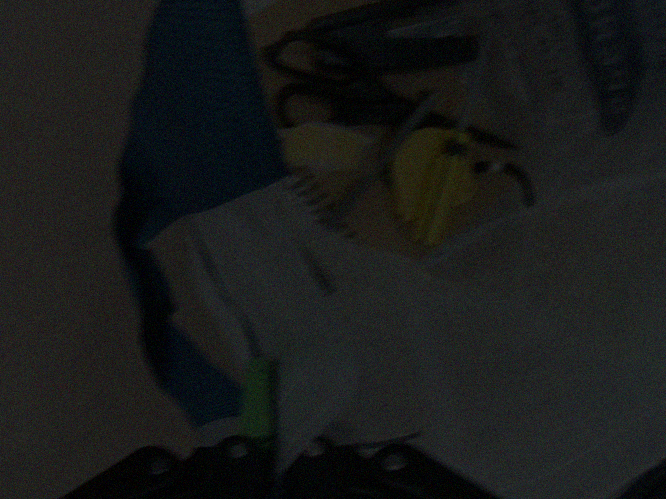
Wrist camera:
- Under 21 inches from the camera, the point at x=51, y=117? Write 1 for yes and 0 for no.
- 1
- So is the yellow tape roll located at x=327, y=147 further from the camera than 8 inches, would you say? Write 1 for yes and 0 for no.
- 1
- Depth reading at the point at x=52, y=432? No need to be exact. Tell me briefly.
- The camera is 14 inches from the point at x=52, y=432.
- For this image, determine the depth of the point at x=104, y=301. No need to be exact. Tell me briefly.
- Approximately 14 inches.
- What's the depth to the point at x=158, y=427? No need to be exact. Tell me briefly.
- About 15 inches from the camera.
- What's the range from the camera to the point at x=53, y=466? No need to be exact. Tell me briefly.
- That's 14 inches.
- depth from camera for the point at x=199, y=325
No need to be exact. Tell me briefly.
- It's about 15 inches away.
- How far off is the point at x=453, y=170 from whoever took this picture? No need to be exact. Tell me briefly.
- 14 inches, roughly.
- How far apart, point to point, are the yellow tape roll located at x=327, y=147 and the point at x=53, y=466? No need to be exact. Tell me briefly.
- About 13 inches, straight-line.
